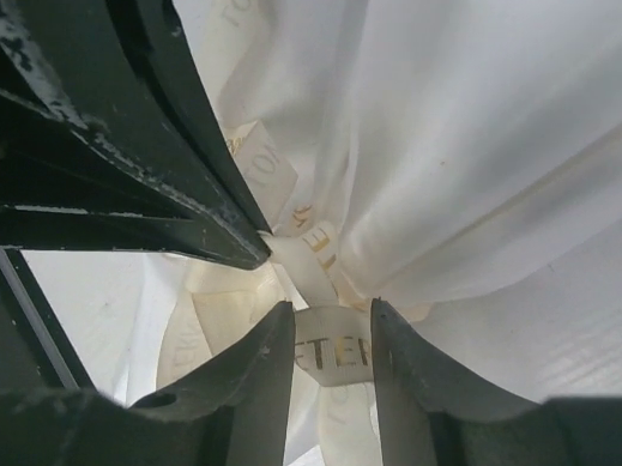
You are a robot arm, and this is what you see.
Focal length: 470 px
Input: I want the depth gap: how far behind the spot at pixel 384,375 is the spot at pixel 370,358? A rough figure will do.
Output: 22 mm
Input: I want the depth gap: how far behind the spot at pixel 233,398 is the spot at pixel 339,50? A rough figure will do.
Output: 146 mm
Input: I want the depth gap: how far behind the spot at pixel 165,82 is the spot at pixel 421,308? A rough figure will do.
Output: 80 mm
Input: The spot at pixel 339,50 is how far from the spot at pixel 165,82? A rough figure will do.
Output: 141 mm
Input: Estimate the camera's range to the spot at pixel 107,143. A rough figure will do.
Output: 87 mm
Input: In the actual world, the spot at pixel 421,308 is how far from the spot at pixel 107,143? A rough figure will do.
Output: 131 mm
Input: Any idea how far the spot at pixel 233,398 is from the spot at pixel 370,358? A rough figure will do.
Output: 75 mm
